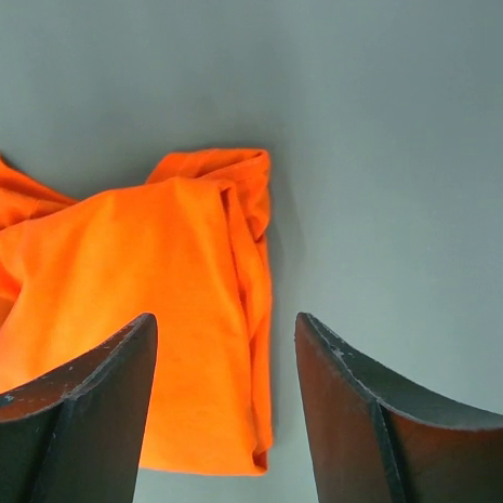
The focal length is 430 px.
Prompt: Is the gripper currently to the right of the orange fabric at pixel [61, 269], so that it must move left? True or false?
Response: True.

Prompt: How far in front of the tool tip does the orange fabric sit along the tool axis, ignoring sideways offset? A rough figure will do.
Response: 7 centimetres.

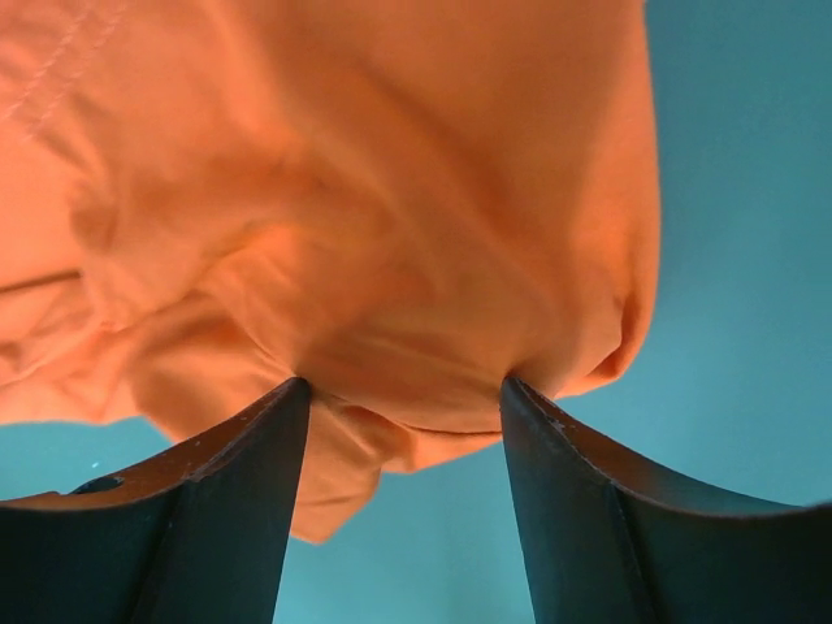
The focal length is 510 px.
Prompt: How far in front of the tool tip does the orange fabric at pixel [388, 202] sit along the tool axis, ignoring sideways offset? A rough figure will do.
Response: 2 centimetres.

